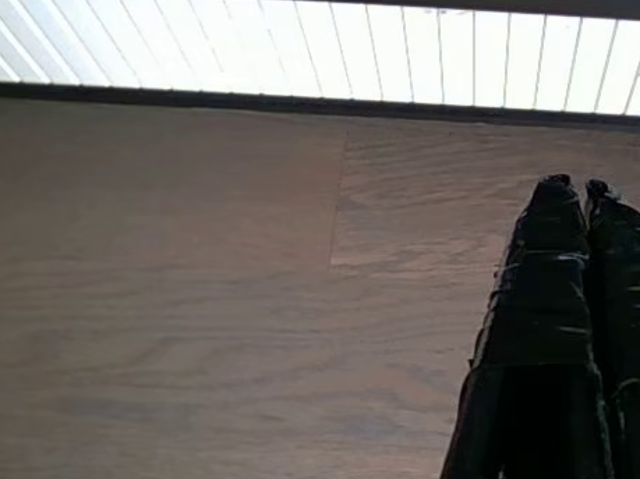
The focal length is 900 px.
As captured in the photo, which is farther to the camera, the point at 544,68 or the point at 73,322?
the point at 73,322

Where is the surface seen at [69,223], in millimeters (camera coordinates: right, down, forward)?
(-196, -12, 772)

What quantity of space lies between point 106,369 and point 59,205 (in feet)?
0.483

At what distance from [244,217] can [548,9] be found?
0.344 m

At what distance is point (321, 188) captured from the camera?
74.8 cm

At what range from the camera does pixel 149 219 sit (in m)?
0.763

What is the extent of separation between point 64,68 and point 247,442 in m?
0.293

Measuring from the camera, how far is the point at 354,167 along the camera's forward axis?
29.51 inches

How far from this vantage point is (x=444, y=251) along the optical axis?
2.330 feet

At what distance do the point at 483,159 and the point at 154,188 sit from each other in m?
0.270

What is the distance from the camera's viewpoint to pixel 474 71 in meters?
0.577

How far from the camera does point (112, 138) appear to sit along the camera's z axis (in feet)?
2.612

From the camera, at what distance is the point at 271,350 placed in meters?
0.706

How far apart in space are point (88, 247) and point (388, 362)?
0.852ft

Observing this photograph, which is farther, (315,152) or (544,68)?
(315,152)

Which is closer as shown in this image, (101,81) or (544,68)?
(544,68)

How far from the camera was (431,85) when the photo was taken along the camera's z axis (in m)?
0.601

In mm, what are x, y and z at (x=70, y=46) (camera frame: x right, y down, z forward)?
(-157, -125, 626)

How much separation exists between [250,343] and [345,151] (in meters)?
0.176

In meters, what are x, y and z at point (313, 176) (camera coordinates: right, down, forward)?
(-0.003, -0.052, 0.754)

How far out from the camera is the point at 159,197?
30.26 inches
